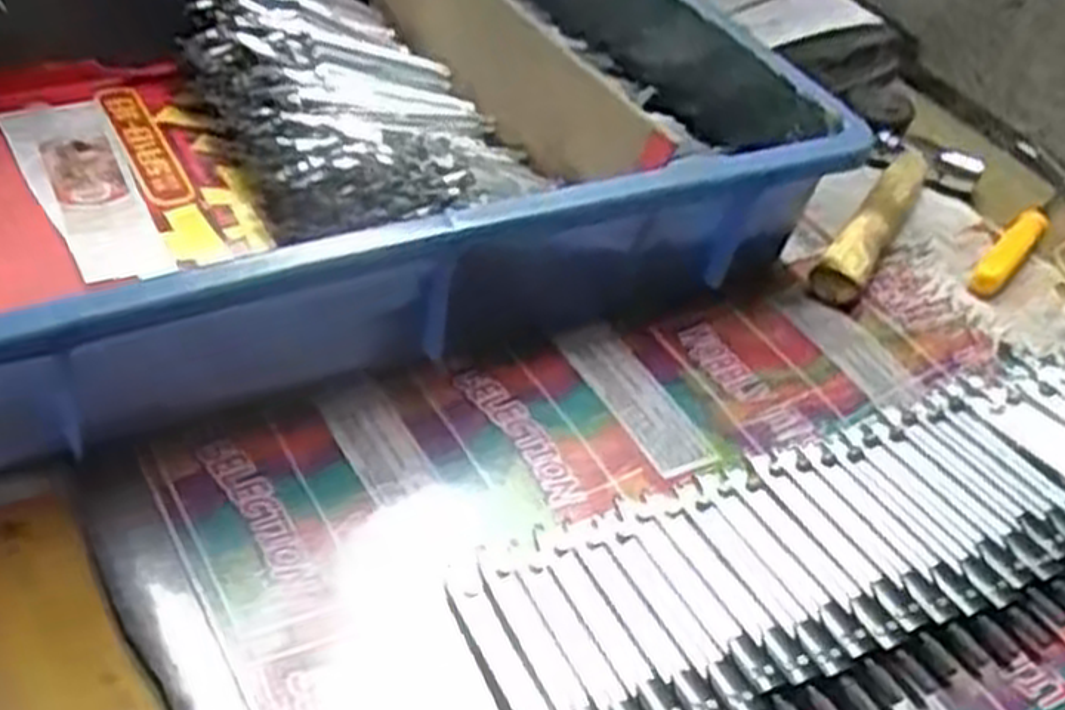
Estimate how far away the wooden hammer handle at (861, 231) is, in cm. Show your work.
Edges: (915, 150), (823, 304)
True size ~ 9.0 cm
Size in pixels = sqrt((915 - 823)**2 + (304 - 150)**2) = 179 px
Focal length ~ 1140 px
Distance from the camera = focal length * true size / size in pixels = 1140 * 9.0 / 179 = 57.3 cm
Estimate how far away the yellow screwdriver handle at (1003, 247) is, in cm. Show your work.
Edges: (1042, 210), (974, 296)
True size ~ 5.5 cm
Size in pixels = sqrt((1042 - 974)**2 + (296 - 210)**2) = 110 px
Distance from the camera = focal length * true size / size in pixels = 1140 * 5.5 / 110 = 57.0 cm
